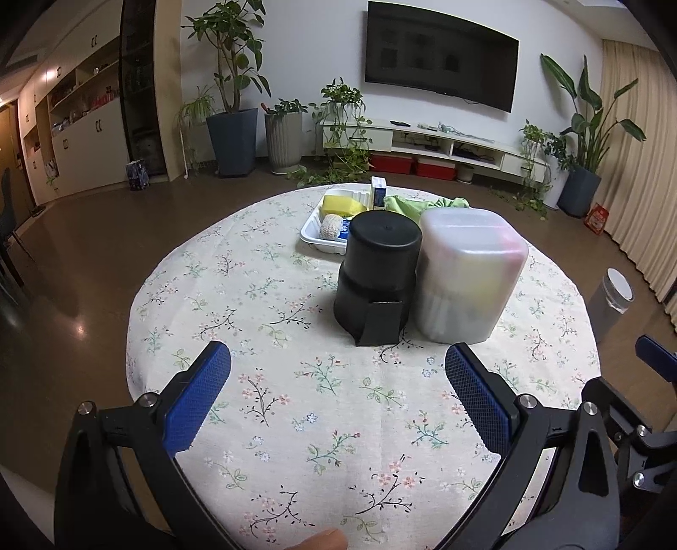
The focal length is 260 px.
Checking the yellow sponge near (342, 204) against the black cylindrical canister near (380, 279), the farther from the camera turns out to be the yellow sponge.
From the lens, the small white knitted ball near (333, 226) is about 36 cm away.
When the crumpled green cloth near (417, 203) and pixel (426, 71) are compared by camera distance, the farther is pixel (426, 71).
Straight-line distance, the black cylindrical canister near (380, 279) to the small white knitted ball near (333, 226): 16 cm.
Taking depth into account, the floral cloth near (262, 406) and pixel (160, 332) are 16 cm apart.
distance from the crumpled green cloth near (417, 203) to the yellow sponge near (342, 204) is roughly 12 cm
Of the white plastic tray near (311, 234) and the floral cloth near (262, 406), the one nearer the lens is the floral cloth.
